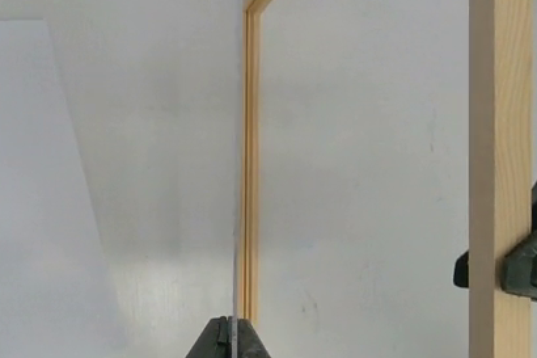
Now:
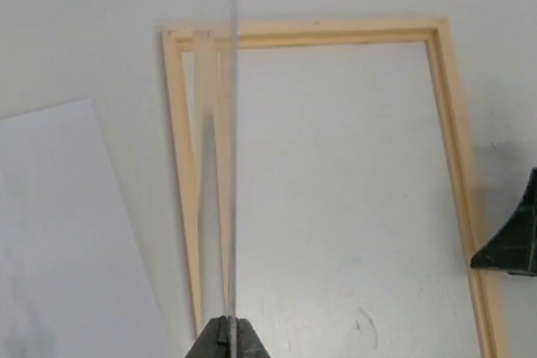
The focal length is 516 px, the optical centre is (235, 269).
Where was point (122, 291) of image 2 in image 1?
[71, 258]
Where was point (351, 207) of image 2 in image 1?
[309, 191]
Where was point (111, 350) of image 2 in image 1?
[56, 324]
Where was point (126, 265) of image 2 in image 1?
[78, 228]
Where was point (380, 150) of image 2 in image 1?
[340, 136]
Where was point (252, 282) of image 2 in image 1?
[210, 258]
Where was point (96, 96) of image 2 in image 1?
[52, 19]
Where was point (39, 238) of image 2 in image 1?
out of view
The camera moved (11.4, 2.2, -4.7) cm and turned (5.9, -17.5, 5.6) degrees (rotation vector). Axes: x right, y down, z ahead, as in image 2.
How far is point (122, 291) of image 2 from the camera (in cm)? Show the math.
In image 1: (71, 258)
Lens distortion: small
Without the rotation = (71, 258) rotated by (-5.9, 17.5, -5.6) degrees = (236, 319)
Shift in x = 236 - 122 = 114 px
Pixels from centre = 236 - 235 = 1 px
Depth = (focal length * move right - pixels from centre * move ahead) / shift = (516 * 11.4 - 1 * (-4.7)) / 114 = (5882.4 - (-4.7)) / 114 = 5887.1 / 114 = 51.6 cm
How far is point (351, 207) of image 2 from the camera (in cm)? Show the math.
In image 1: (309, 191)
Lens distortion: small
Without the rotation = (309, 191) rotated by (-5.9, 17.5, -5.6) degrees = (474, 225)
Shift in x = 474 - 351 = 123 px
Pixels from centre = 474 - 235 = 239 px
Depth = (focal length * move right - pixels from centre * move ahead) / shift = (516 * 11.4 - 239 * (-4.7)) / 123 = (5882.4 - (-1123.3)) / 123 = 7005.7 / 123 = 57.0 cm
